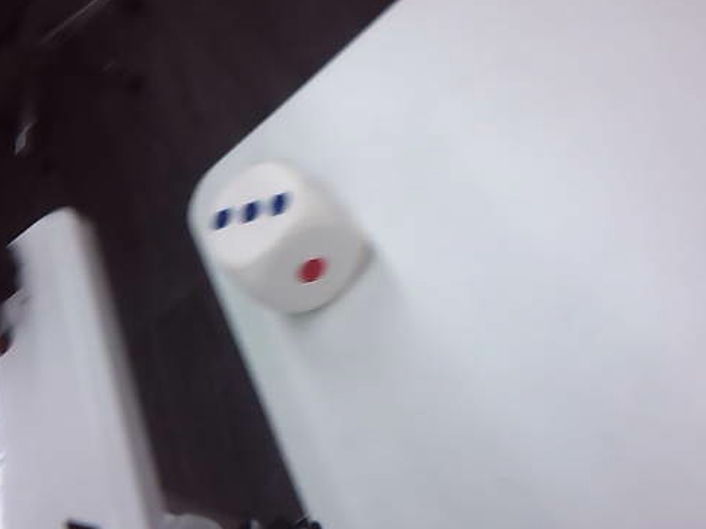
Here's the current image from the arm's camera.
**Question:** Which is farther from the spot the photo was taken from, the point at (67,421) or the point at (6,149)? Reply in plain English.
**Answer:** The point at (6,149) sits farther back.

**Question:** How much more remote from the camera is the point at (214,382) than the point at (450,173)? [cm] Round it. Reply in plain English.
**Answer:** Looks like 83 cm.

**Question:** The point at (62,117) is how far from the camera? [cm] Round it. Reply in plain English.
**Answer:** Looks like 205 cm.

